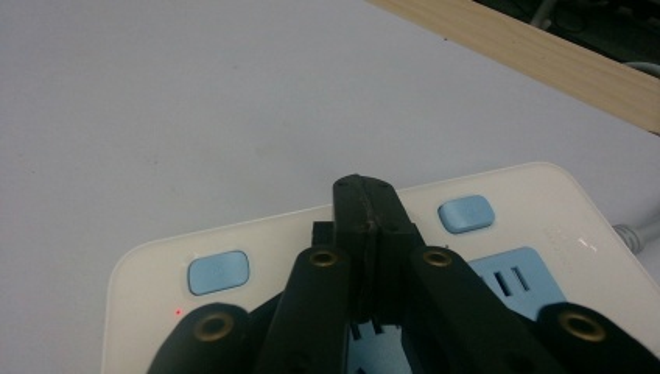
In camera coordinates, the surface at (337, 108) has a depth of seven inches.
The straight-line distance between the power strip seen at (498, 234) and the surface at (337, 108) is four inches.
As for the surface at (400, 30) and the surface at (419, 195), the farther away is the surface at (400, 30).
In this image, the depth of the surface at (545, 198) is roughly five inches.
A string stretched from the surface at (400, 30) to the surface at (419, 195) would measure six inches.
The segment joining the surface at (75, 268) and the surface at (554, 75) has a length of twelve inches.
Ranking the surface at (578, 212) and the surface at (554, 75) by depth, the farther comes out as the surface at (554, 75).
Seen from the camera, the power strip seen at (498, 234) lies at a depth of four inches.
